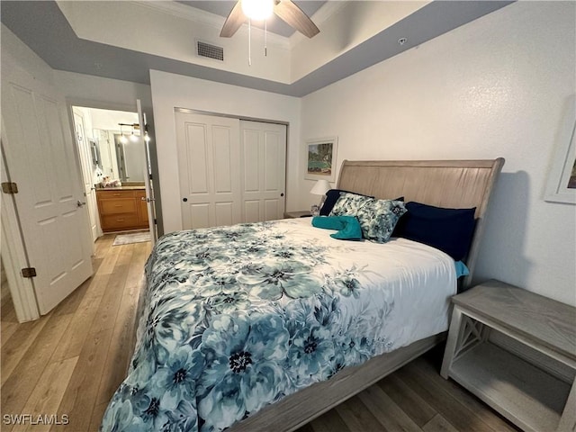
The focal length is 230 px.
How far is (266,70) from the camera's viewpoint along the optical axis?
2963 mm

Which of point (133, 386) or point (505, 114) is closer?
point (133, 386)

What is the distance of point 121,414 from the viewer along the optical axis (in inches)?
29.0

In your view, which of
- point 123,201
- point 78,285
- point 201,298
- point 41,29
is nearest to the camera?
point 201,298

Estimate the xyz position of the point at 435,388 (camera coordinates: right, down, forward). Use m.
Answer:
(0.96, 1.13, 1.49)

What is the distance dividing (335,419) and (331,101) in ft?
10.9

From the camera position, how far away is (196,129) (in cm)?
314

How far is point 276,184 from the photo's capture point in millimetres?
3928

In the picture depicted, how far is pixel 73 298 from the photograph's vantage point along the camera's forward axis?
2.39m

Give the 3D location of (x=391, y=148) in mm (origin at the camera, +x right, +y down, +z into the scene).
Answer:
(1103, -727, 2441)

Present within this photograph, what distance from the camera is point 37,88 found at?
83.7 inches

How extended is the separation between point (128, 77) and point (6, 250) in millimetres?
2342

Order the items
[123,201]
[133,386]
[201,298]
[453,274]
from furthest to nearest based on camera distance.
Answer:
[123,201] → [453,274] → [201,298] → [133,386]

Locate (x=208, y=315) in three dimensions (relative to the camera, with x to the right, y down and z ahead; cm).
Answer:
(-31, 39, 90)

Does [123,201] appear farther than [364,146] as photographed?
Yes

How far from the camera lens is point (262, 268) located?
1.29 meters

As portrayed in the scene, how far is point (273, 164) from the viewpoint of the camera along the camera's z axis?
3828mm

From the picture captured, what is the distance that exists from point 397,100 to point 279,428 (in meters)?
2.78

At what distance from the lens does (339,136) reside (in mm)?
3059

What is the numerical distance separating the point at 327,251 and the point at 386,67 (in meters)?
2.11

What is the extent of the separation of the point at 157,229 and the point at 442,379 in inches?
141

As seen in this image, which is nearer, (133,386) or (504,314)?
(133,386)

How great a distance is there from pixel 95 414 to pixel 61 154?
249cm
